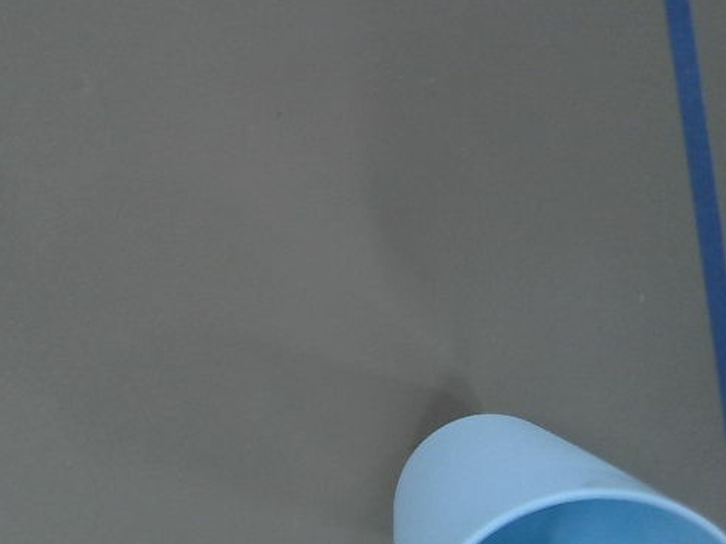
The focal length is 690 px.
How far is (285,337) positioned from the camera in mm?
215

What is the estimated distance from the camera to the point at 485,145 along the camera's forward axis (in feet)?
0.741

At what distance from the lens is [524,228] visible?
23.2cm

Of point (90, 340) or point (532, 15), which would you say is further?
point (532, 15)

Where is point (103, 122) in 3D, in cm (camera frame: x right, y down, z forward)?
(-7.4, -4.3, 19.6)

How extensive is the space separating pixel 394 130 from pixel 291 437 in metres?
0.102

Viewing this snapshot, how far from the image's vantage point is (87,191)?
19.7cm

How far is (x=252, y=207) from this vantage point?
0.686 ft

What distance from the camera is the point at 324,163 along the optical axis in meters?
0.213

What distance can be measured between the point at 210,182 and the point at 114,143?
0.029 meters

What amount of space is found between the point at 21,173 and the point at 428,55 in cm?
12.6

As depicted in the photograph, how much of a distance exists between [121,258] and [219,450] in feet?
0.216

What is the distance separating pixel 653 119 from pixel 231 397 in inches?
6.70

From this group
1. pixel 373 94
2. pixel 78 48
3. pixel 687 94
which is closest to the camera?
pixel 78 48

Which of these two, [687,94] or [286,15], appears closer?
[286,15]

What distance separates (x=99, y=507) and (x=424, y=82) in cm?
16.3

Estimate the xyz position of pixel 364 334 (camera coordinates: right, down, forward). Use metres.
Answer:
(0.000, 0.020, 0.221)

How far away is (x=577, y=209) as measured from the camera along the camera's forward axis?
236mm

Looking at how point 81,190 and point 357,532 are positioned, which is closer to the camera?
point 81,190

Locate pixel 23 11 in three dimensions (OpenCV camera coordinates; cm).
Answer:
(-9.4, -7.2, 18.8)

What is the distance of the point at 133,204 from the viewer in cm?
20.0

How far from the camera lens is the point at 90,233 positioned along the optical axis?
198 millimetres

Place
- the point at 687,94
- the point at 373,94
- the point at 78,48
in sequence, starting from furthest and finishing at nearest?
the point at 687,94, the point at 373,94, the point at 78,48
